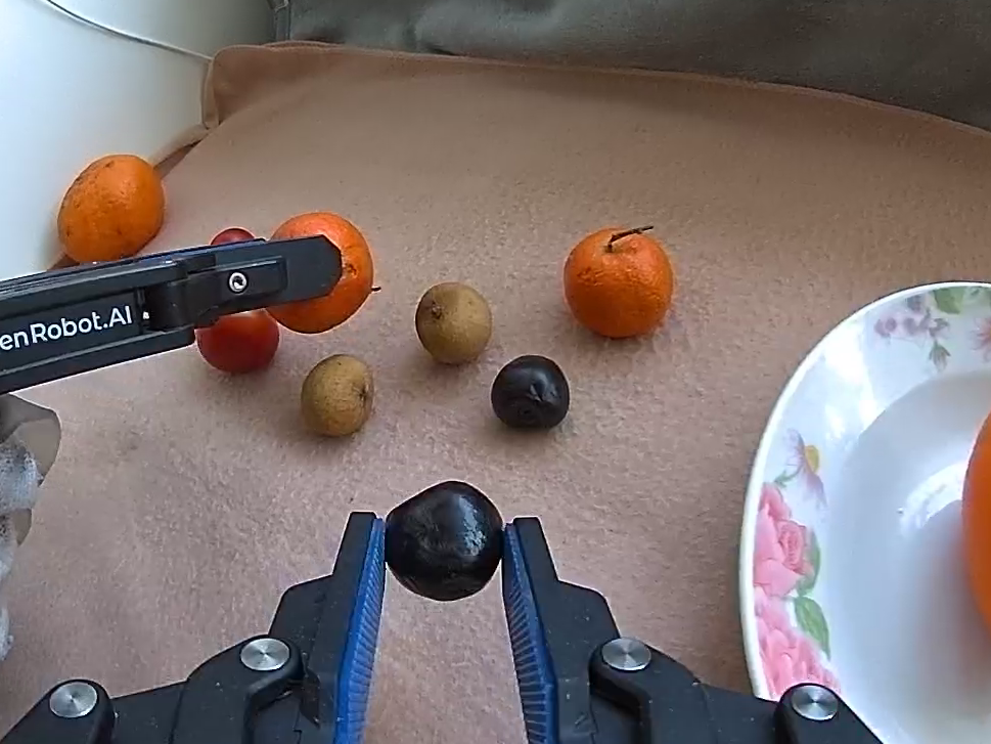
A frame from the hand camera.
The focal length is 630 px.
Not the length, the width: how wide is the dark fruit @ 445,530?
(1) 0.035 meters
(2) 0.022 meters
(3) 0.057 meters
2
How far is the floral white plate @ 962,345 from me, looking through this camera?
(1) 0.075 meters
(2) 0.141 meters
2
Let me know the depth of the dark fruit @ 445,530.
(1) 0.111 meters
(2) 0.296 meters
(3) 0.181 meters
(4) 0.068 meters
1
